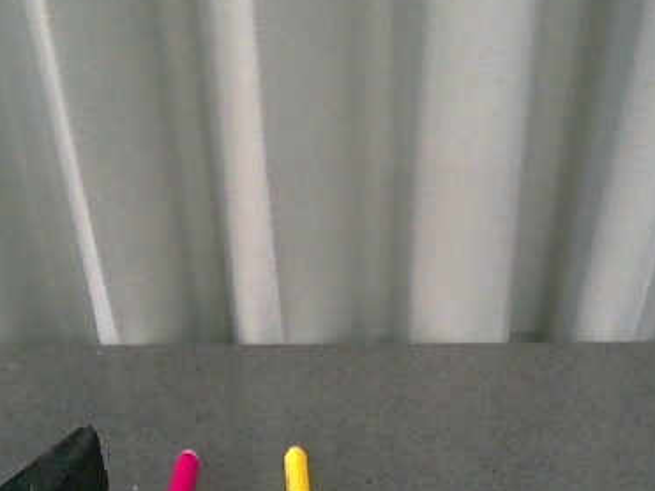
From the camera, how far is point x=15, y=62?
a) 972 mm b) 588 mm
b)
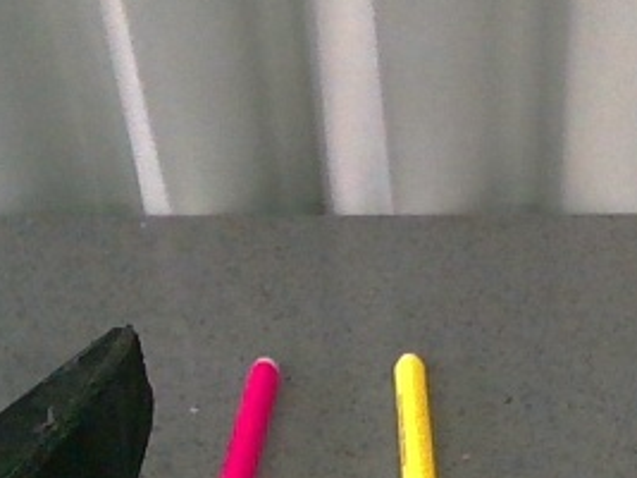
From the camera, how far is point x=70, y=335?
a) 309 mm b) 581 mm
b)
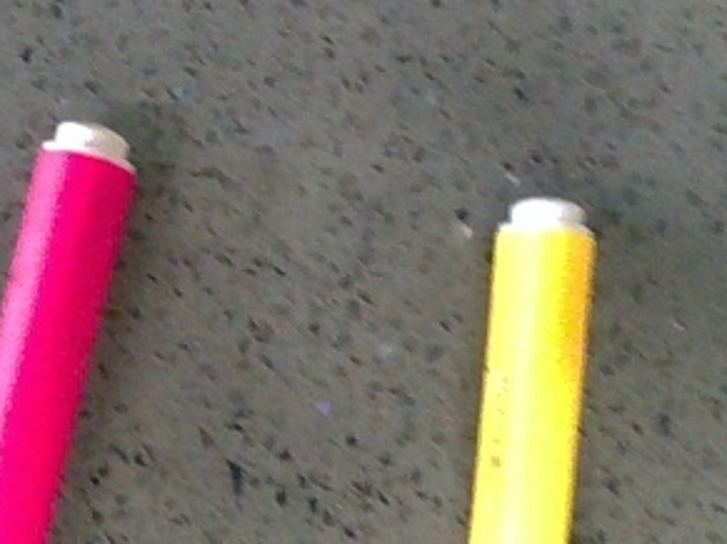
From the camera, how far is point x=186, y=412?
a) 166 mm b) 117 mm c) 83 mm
a)
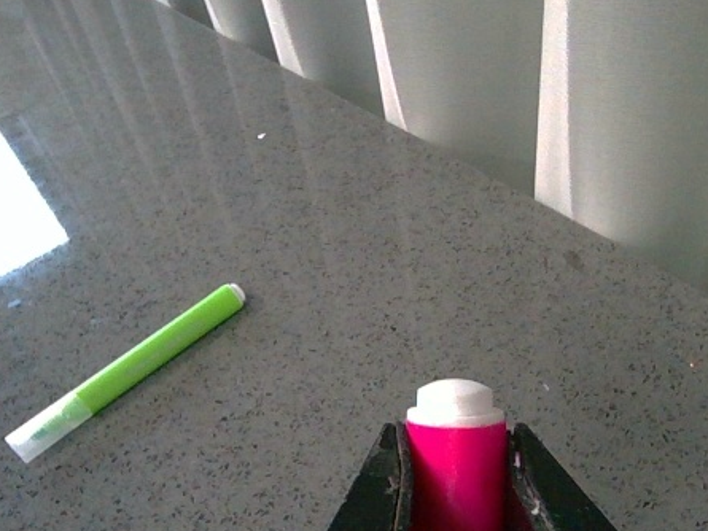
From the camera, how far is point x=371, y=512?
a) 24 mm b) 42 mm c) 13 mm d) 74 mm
d)
